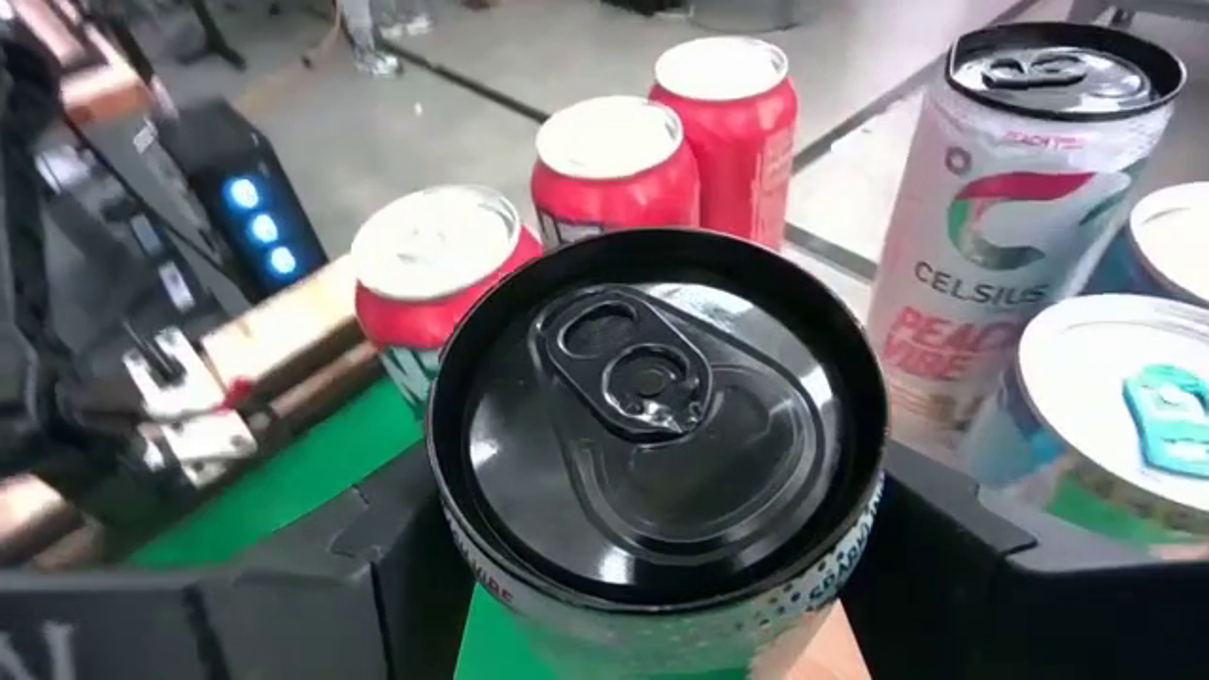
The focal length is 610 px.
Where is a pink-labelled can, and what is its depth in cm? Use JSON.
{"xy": [442, 242], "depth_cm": 19.3}
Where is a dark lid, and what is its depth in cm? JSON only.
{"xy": [1060, 72], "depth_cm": 15.7}
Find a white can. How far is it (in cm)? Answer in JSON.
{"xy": [1047, 110], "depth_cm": 14.5}
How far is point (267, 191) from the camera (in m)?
1.669
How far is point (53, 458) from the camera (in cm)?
36.5
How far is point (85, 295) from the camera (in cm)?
176.4
